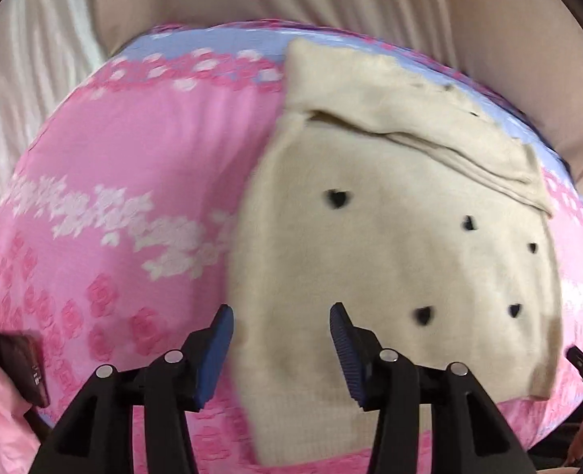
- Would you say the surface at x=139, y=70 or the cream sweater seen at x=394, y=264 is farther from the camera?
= surface at x=139, y=70
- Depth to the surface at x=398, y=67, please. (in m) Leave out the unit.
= 0.34
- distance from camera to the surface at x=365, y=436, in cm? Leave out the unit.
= 14
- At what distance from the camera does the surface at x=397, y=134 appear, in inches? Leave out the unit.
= 10
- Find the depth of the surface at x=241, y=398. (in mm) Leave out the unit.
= 150
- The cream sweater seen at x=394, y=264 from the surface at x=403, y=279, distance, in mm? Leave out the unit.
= 16
